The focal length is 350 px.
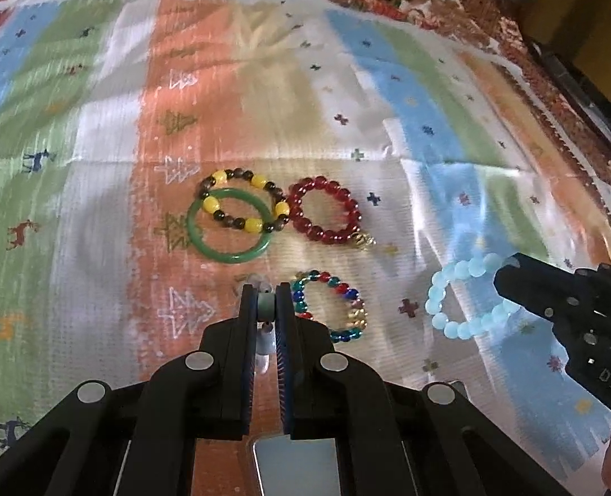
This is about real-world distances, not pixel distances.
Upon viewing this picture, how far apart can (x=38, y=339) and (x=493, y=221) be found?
492 mm

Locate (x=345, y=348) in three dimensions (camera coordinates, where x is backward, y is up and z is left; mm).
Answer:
(-266, -80, -32)

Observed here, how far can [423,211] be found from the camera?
0.363 metres

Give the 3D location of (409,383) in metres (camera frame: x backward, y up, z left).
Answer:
(-0.266, -0.114, -0.089)

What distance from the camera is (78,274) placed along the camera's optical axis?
221 mm

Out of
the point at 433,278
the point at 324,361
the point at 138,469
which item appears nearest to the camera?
the point at 138,469

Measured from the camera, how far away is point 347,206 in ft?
1.092

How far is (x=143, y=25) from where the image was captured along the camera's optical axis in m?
0.383

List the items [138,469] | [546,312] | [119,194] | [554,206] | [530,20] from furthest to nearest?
1. [530,20]
2. [554,206]
3. [119,194]
4. [546,312]
5. [138,469]

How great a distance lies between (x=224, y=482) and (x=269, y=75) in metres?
0.437

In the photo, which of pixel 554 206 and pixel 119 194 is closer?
pixel 119 194

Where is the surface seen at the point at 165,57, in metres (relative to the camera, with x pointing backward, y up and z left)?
(-0.367, 0.243, 0.176)

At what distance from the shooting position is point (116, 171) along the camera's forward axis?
0.275 meters

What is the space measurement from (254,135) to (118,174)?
0.476ft

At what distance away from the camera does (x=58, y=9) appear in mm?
359

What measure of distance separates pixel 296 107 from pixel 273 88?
0.043 m

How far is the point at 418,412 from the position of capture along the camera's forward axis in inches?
2.77

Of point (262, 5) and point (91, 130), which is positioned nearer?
point (91, 130)

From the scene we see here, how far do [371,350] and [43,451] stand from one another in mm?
255

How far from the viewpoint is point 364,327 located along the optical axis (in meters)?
0.280

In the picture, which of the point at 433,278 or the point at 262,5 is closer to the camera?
the point at 433,278

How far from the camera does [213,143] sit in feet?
1.064

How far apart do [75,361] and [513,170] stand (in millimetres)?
614
